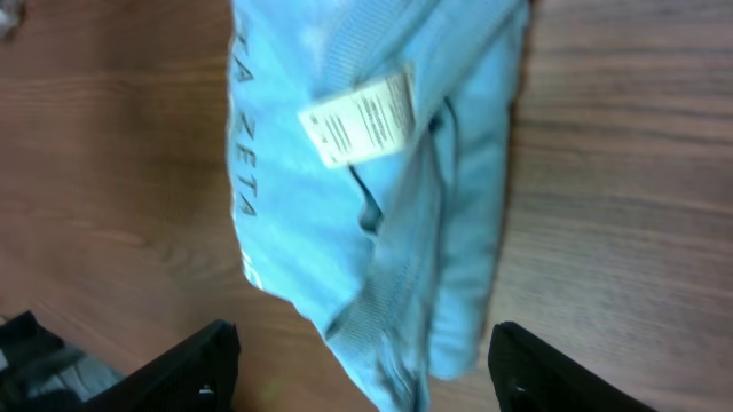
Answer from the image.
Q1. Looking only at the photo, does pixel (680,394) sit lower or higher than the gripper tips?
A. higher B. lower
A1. B

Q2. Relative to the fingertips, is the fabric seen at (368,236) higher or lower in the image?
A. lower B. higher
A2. B

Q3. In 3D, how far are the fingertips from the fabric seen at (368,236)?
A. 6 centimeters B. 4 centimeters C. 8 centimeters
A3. C

